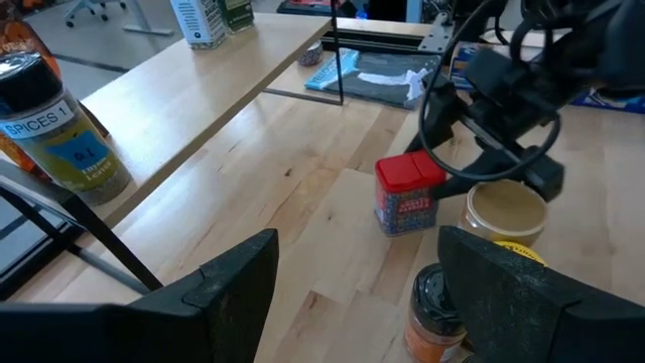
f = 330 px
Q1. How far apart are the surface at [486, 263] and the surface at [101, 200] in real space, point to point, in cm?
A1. around 27.0 cm

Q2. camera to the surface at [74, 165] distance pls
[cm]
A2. around 22.4 cm

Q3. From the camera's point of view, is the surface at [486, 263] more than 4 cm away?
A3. yep

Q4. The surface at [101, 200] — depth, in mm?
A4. around 248 mm

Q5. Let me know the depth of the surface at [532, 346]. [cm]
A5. around 6.2 cm

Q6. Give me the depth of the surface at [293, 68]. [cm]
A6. around 68.8 cm

